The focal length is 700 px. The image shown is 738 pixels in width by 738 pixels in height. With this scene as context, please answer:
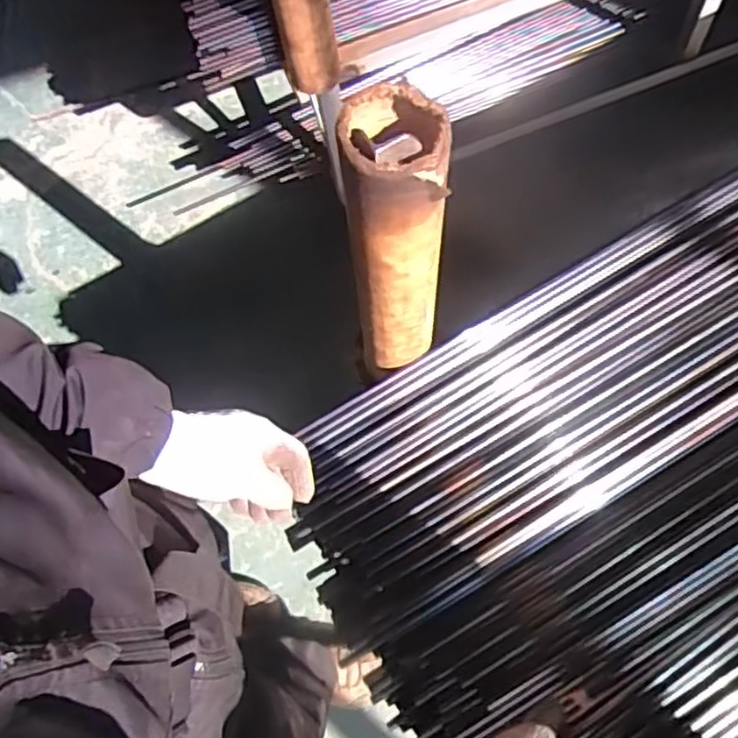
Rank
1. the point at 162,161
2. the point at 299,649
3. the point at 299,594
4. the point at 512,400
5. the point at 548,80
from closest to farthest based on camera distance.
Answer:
the point at 512,400, the point at 299,649, the point at 299,594, the point at 548,80, the point at 162,161

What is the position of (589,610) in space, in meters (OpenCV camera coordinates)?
(0.229, 0.251, 0.732)

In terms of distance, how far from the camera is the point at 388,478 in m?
0.828

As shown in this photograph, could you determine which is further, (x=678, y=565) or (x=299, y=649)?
(x=299, y=649)

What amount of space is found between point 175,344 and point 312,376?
0.348 metres

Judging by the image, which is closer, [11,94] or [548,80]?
[548,80]

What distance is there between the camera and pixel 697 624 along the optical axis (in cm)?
70.4

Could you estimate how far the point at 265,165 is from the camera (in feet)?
5.323

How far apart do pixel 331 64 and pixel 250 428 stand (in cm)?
81.5

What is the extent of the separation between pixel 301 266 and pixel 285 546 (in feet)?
2.198

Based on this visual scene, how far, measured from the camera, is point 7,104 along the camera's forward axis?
6.643 feet

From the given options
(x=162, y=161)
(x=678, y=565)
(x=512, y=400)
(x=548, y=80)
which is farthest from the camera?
(x=162, y=161)

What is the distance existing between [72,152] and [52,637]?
1.957 meters

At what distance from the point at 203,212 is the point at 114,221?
231 mm

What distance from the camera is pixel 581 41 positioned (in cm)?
167.6

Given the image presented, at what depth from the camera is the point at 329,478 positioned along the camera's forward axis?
84.2 cm

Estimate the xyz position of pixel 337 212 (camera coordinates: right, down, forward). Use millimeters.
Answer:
(-77, -378, 1700)

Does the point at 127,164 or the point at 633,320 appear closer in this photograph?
the point at 633,320

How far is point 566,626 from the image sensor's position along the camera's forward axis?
28.67 inches

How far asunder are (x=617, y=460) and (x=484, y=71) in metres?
1.179

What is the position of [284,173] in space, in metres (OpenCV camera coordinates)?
(-0.195, -0.449, 1.618)

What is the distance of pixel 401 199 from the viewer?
1.751 feet

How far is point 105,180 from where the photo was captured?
1.884 metres
